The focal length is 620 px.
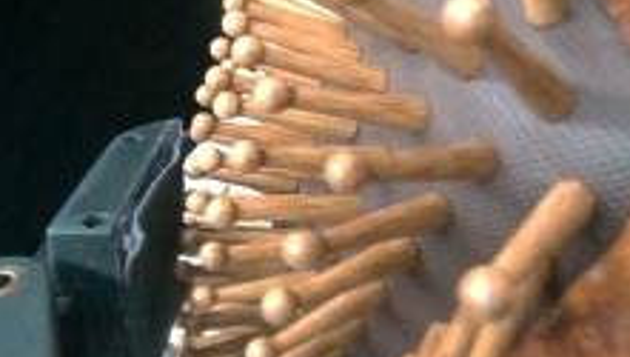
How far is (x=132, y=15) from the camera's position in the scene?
3.510 ft

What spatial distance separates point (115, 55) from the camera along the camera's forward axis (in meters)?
1.07

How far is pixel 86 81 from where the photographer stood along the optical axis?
3.480 feet

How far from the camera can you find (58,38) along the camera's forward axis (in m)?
1.01
